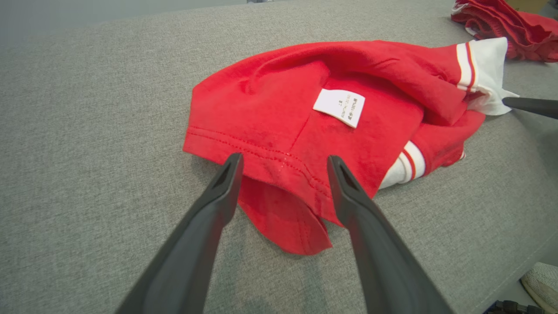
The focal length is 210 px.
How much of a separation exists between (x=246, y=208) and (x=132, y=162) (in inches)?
3.64

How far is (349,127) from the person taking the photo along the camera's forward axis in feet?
0.495

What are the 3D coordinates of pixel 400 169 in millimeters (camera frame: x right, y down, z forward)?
(85, 13, 146)

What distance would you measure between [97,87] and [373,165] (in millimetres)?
242

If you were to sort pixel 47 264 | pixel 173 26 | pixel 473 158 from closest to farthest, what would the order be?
pixel 47 264
pixel 473 158
pixel 173 26

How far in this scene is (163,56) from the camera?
217 millimetres

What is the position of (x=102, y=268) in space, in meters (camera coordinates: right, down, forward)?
(-0.104, 0.070, 0.120)

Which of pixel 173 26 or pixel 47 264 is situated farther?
pixel 173 26

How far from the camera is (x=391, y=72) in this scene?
154mm

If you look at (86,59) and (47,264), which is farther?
(86,59)

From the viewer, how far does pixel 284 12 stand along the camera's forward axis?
0.292m

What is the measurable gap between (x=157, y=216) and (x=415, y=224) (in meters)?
0.185

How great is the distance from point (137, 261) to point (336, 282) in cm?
12.5

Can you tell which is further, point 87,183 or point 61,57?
point 61,57

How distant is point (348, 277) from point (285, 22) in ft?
0.955

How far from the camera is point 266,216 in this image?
0.453 ft

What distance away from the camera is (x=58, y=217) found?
0.129 meters

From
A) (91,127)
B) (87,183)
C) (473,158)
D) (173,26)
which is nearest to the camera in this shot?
(87,183)

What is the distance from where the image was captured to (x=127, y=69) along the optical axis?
0.659 feet

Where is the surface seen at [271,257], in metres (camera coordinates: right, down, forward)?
(-0.004, 0.069, 0.135)

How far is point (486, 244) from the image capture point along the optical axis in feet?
0.532

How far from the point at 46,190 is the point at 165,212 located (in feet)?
0.280

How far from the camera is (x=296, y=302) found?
5.00 inches
